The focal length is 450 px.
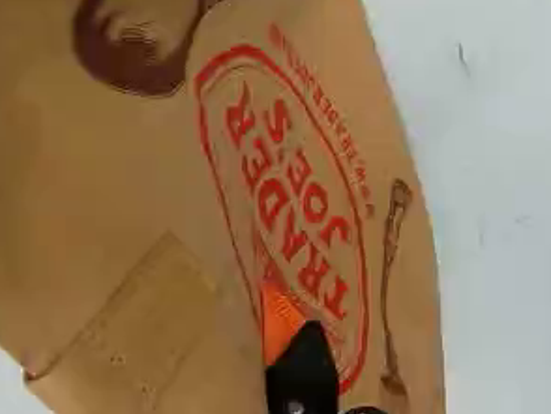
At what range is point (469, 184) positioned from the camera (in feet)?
1.234

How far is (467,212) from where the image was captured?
1.258ft

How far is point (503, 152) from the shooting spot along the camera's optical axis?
368mm

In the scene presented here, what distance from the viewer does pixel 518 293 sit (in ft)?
1.327

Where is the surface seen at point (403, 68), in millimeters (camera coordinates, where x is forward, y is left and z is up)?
(351, -98, 105)

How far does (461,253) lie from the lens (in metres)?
0.395

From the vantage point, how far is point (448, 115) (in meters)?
0.360

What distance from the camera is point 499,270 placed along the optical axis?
399mm

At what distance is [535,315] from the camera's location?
16.18 inches

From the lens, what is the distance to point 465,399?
1.447ft
